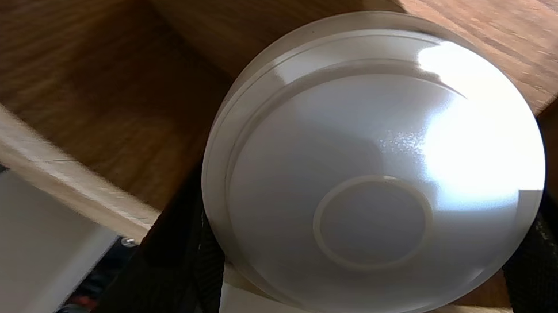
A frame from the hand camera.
Q: What's the distance to the glossy white round dish at [368, 143] from the camera position? I need it in centimetres.
A: 6.8 centimetres
Q: How far does the camera sit from the spot at [443, 187]? I need it in centimetres.
A: 7.0 centimetres
Q: So how far away from us is the spot at [359, 162] in this picture? I need it in centimetres.
A: 7.0 centimetres
Q: nearer the camera? the spot at [22, 168] or the spot at [557, 50]
A: the spot at [22, 168]
